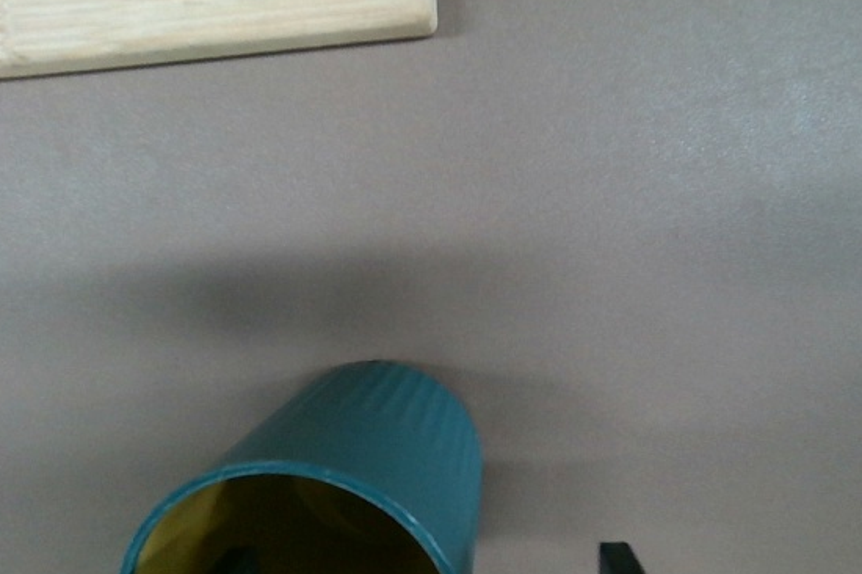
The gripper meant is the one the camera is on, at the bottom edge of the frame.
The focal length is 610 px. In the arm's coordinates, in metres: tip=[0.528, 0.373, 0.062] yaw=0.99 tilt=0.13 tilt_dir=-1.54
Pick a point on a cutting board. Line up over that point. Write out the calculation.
Cutting board: at (38, 13)
Spot straight below the gripper: (455, 471)
Gap right in the picture ≈ -0.113 m
Gap up in the picture ≈ 0.148 m
Picture right, in the arm's axes = (cos(yaw), sin(yaw)) = (cos(0.99), sin(0.99)) = (0.549, 0.836)
Picture up, in the arm's axes = (-sin(yaw), cos(yaw)) = (-0.836, 0.549)
Move = gap right × picture right + gap up × picture up = -0.113 × (0.549, 0.836) + 0.148 × (-0.836, 0.549) = (-0.186, -0.013) m
Goal = tip + move = (0.528, 0.373) + (-0.186, -0.013) = (0.342, 0.360) m
Distance to move = √((-0.186)² + (-0.013)²) = 0.186 m
Lined up already (within 0.02 m)? 0.186 ≥ 0.02, so no
